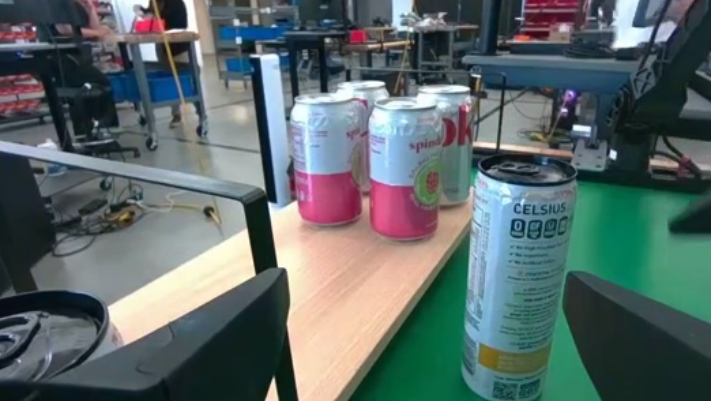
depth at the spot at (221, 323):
2.9 in.
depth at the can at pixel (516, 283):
9.3 in.
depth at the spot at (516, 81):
35.8 in.
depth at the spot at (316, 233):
17.1 in.
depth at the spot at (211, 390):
2.7 in.
